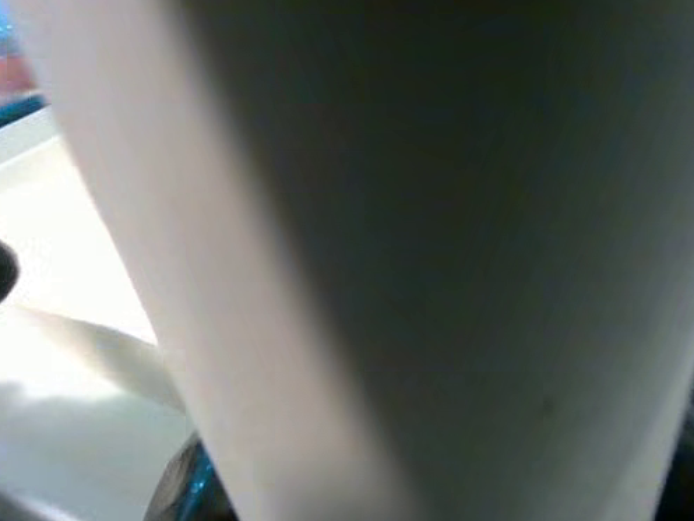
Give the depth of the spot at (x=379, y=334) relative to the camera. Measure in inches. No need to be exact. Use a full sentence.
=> The spot at (x=379, y=334) appears at a camera distance of 2 in.
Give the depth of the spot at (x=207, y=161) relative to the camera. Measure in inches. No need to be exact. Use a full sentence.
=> The spot at (x=207, y=161) appears at a camera distance of 2 in.
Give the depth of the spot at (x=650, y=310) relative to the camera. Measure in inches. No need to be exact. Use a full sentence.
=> The spot at (x=650, y=310) appears at a camera distance of 2 in.
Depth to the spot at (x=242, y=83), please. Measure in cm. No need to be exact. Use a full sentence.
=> In this image, the depth of the spot at (x=242, y=83) is roughly 4 cm.
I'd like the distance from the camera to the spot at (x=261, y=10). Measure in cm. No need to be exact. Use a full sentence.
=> The distance from the camera to the spot at (x=261, y=10) is 4 cm.
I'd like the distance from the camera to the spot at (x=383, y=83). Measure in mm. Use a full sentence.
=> In camera coordinates, the spot at (x=383, y=83) has a depth of 41 mm.
